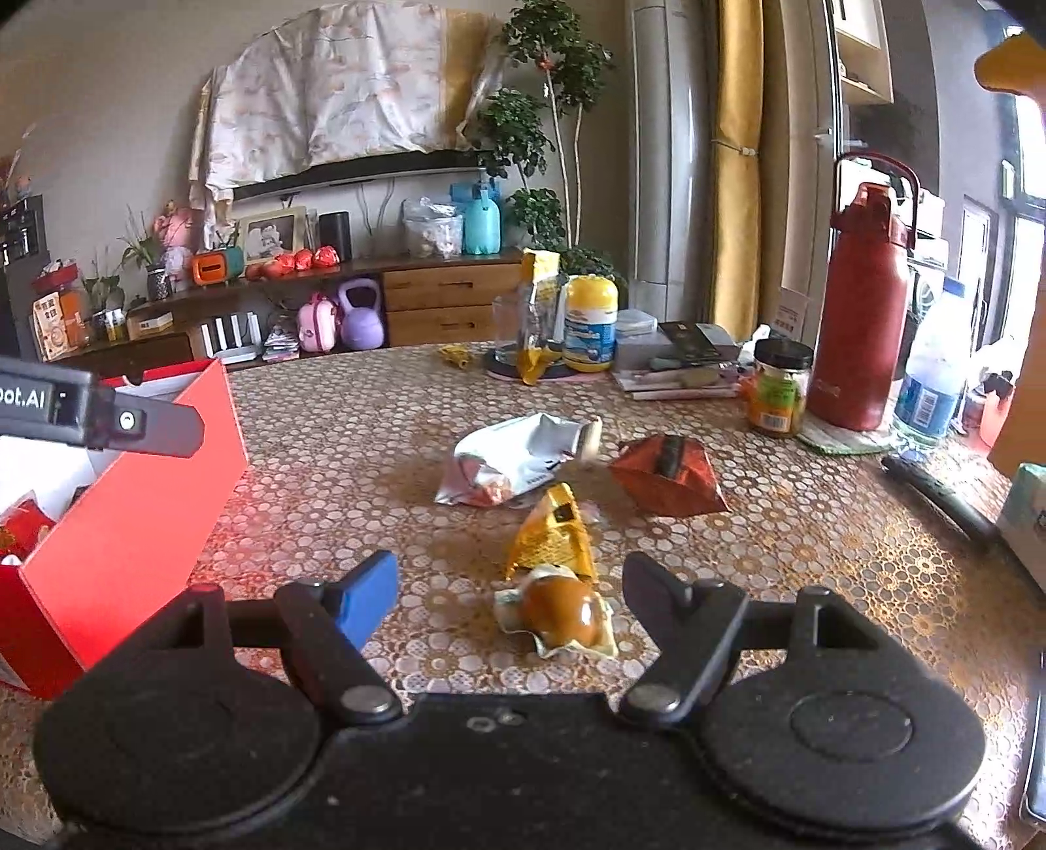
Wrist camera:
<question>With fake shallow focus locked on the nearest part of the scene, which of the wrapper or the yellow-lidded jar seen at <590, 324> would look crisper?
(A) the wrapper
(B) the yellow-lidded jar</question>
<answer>(A) the wrapper</answer>
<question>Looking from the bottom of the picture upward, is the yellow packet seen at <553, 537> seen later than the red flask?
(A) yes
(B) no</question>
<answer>(B) no</answer>
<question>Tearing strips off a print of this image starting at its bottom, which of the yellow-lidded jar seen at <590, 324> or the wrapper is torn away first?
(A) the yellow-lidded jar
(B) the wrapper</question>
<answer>(B) the wrapper</answer>
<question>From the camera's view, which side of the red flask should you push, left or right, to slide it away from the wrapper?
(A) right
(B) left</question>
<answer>(B) left</answer>
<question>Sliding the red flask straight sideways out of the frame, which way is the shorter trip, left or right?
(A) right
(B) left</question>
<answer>(A) right</answer>
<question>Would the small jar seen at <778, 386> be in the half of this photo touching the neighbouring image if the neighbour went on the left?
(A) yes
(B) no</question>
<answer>(B) no</answer>
